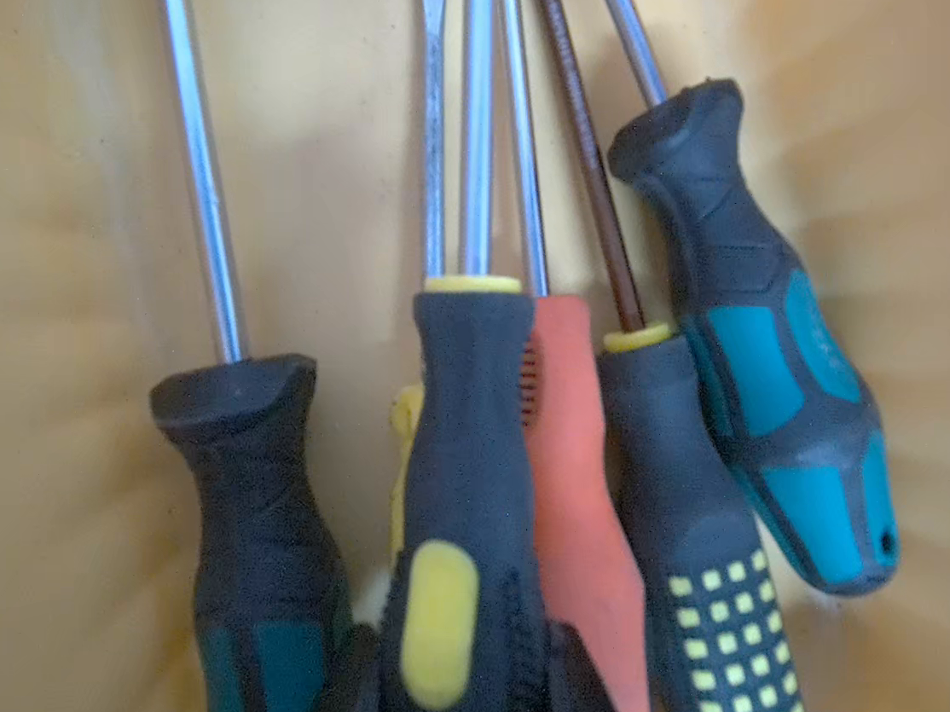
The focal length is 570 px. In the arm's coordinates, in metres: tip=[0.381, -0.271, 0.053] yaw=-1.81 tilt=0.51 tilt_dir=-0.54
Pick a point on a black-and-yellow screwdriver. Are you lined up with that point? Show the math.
Black-and-yellow screwdriver: pixel (467, 462)
Spot straight below the gripper: (457, 631)
Offset right in the picture ≈ 0.000 m
Offset up in the picture ≈ 0.028 m
Picture right, in the arm's axes = (cos(yaw), sin(yaw)) = (cos(-1.81), sin(-1.81)) = (-0.237, -0.972)
Picture up, in the arm's axes = (-sin(yaw), cos(yaw)) = (0.972, -0.237)
Move = offset right × picture right + offset up × picture up = 0.000 × (-0.237, -0.972) + 0.028 × (0.972, -0.237) = (0.027, -0.007) m
New position = tip + move = (0.381, -0.271) + (0.027, -0.007) = (0.408, -0.278) m
Length of the move = √(0.027² + (-0.007)²) = 0.028 m
Lined up (within 0.02 m)? 0.028 ≥ 0.02, so no
